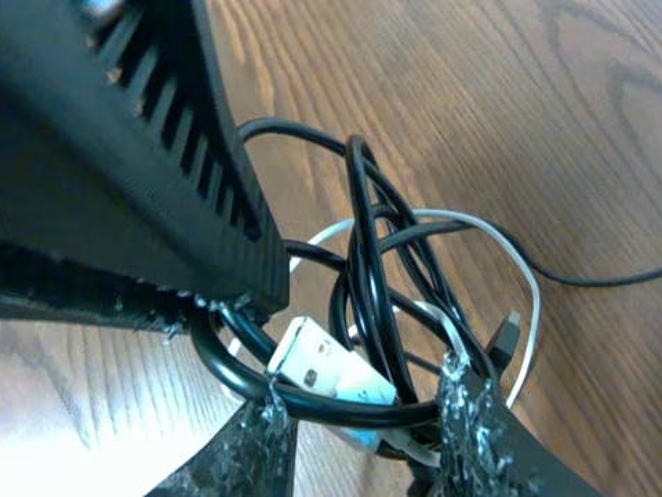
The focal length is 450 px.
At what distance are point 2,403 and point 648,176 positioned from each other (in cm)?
44.0

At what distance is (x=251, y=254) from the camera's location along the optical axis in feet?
0.245

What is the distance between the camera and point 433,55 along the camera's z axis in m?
0.348

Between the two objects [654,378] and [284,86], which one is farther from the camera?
[284,86]

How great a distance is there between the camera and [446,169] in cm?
30.9

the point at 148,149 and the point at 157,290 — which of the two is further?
the point at 157,290

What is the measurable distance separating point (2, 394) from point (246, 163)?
0.292 metres

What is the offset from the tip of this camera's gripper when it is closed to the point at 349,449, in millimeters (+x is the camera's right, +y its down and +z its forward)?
(4, 78, 155)

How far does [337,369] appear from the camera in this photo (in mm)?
95

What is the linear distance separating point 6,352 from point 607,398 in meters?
0.364

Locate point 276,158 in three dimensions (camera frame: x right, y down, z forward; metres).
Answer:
(-0.039, -0.065, 0.325)

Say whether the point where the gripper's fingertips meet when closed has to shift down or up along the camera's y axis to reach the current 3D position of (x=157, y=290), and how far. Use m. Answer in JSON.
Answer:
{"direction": "up", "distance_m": 0.027}

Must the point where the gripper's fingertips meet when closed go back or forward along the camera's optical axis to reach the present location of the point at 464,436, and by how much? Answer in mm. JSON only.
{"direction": "back", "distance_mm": 27}

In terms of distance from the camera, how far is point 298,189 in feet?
1.030

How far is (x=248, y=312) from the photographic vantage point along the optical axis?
8.3 centimetres

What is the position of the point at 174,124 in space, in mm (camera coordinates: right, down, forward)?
(-21, -17, 63)

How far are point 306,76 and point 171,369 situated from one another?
23.3 cm

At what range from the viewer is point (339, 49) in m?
0.359

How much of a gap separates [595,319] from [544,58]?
0.206 metres

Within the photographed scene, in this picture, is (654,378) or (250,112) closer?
(654,378)

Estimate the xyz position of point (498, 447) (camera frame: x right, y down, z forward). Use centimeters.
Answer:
(2.4, 2.8, 6.2)

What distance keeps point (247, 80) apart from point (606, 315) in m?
0.304

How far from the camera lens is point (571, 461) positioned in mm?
234

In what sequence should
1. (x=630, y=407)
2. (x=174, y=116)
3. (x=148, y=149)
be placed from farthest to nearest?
(x=630, y=407), (x=174, y=116), (x=148, y=149)

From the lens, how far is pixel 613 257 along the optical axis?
0.897ft

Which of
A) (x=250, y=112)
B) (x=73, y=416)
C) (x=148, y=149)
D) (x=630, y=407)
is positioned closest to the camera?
(x=148, y=149)

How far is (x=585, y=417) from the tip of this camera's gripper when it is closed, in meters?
0.209
